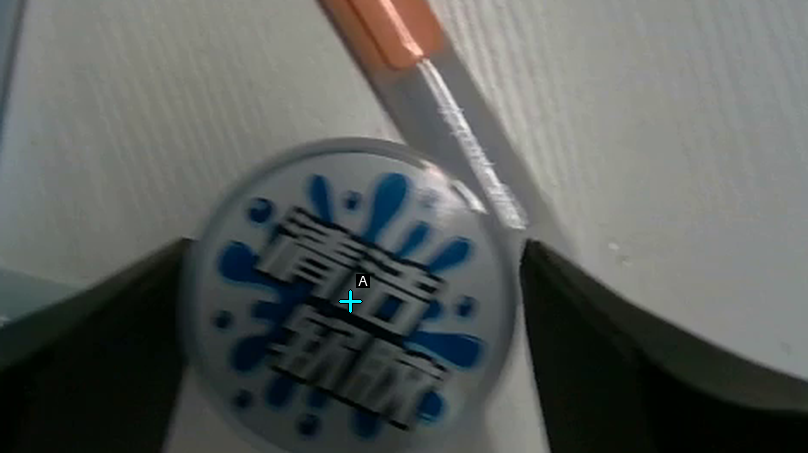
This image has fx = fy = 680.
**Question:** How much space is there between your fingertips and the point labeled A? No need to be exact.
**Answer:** The Euclidean distance from the gripper fingertips to the point labeled A is 25 mm.

